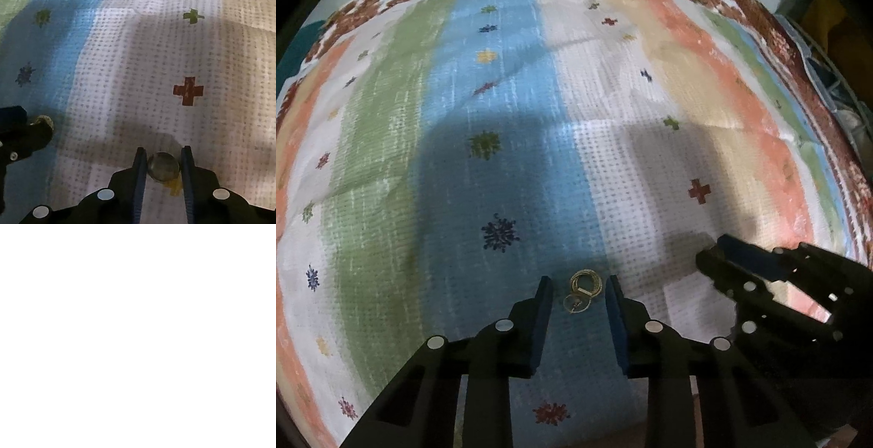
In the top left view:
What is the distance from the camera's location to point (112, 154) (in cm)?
13.2

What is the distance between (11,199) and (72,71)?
0.113 metres

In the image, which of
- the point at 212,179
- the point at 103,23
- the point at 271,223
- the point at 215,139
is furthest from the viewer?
the point at 103,23

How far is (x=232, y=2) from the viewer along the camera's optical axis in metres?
0.144

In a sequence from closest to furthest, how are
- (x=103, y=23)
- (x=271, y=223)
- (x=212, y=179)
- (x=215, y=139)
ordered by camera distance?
(x=271, y=223), (x=212, y=179), (x=215, y=139), (x=103, y=23)

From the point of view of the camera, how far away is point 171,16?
0.492 ft

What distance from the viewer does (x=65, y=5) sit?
0.583 feet

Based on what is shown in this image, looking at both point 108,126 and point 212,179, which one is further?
point 108,126

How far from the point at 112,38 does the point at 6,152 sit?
4.28 inches

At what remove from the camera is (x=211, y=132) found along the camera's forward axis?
12.2cm

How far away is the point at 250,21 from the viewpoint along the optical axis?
13.7cm

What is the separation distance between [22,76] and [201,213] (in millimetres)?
173

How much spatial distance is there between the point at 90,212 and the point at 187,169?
50 mm

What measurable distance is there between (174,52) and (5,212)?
7.27 inches

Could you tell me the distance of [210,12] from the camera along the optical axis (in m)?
0.145

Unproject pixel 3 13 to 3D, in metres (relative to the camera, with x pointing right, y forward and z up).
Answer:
(-0.169, 0.204, 0.115)

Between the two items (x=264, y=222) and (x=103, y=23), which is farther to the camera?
(x=103, y=23)

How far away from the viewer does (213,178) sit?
88 millimetres

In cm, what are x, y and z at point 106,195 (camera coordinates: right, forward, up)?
(-1.3, 8.0, -3.3)

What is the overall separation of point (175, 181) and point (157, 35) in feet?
0.328

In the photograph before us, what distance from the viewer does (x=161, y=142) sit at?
0.127 meters

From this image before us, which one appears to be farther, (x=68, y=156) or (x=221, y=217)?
(x=68, y=156)

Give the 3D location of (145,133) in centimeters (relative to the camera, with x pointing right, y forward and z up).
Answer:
(0.4, 13.1, -1.3)
